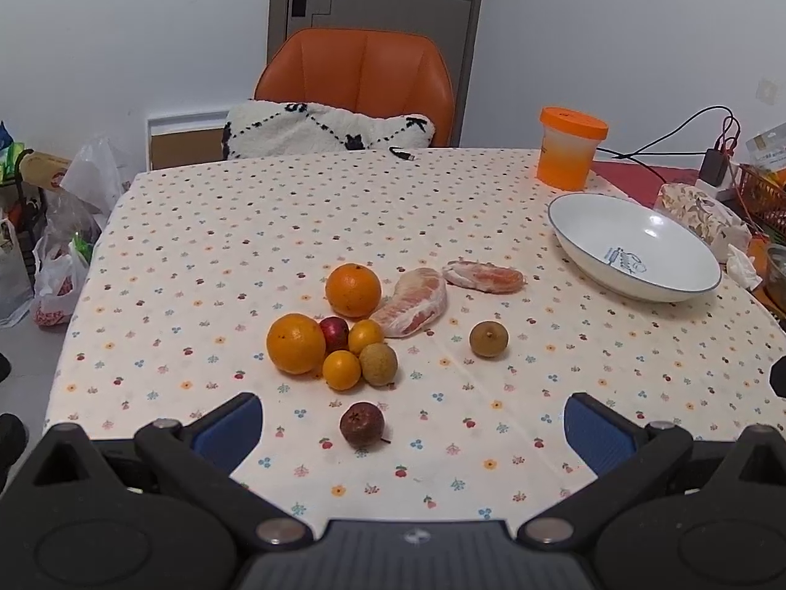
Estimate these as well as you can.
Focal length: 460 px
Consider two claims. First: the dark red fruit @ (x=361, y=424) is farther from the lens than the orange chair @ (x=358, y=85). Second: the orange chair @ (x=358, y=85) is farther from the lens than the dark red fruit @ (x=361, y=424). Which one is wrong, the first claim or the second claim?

the first claim

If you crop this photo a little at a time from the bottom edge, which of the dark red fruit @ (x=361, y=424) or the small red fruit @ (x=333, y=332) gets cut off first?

the dark red fruit

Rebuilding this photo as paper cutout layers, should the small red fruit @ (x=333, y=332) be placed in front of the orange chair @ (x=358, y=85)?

yes

